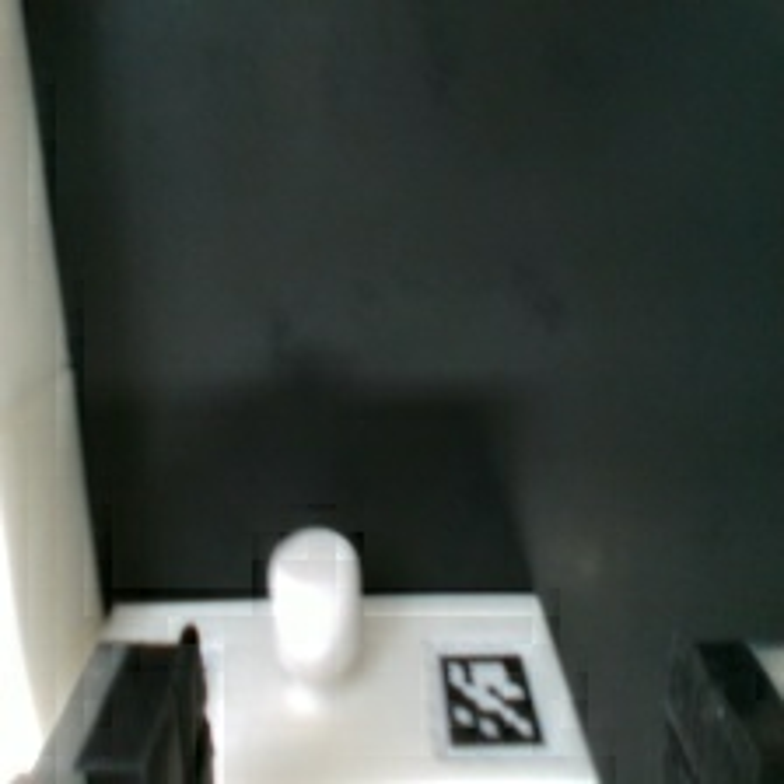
Question: Could you tell me whether the round white knob would fit into a gap 4 centimetres wide?
[A] Yes [B] No
Answer: [A] Yes

